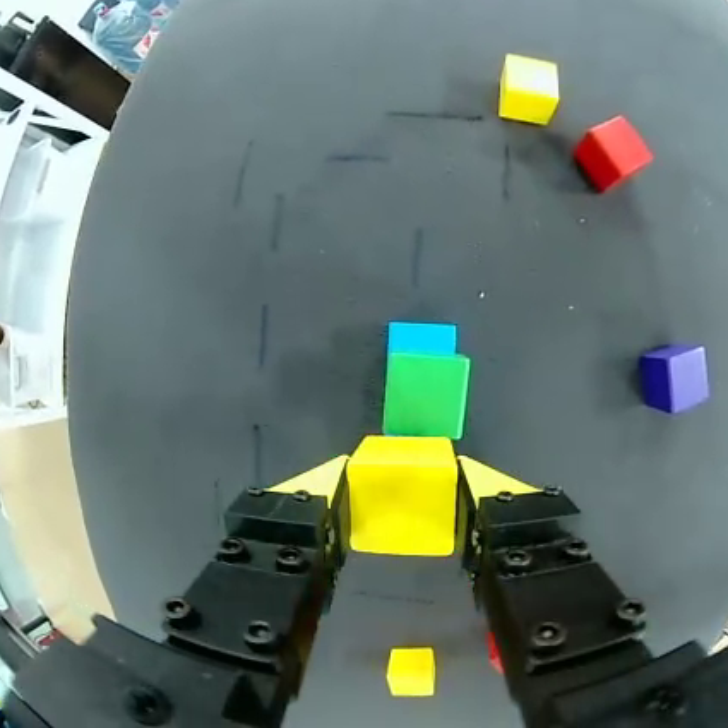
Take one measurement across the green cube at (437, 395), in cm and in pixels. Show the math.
True span ≈ 2.9 cm
Endpoints: (386, 392), (465, 398)
Apparent span = sqrt((465 - 386)^2 + (398 - 392)^2) = 79 px
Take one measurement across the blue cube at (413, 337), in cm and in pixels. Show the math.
True span ≈ 3.0 cm
Endpoints: (387, 337), (456, 339)
Apparent span = sqrt((456 - 387)^2 + (339 - 337)^2) = 69 px
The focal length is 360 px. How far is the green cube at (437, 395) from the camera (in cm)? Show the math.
Depth = focal length * true span / apparent span = 360 * 2.9 / 79 = 13.2 cm
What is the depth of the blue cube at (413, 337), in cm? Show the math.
Depth = focal length * true span / apparent span = 360 * 3.0 / 69 = 15.7 cm
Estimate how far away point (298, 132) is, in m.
0.199
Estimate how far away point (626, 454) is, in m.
0.175
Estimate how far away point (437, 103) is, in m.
0.192
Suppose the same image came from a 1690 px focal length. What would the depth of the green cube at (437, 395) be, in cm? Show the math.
Depth = focal length * true span / apparent span = 1690 * 2.9 / 79 = 62.0 cm
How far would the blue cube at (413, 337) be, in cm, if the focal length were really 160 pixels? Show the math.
Depth = focal length * true span / apparent span = 160 * 3.0 / 69 = 7.0 cm
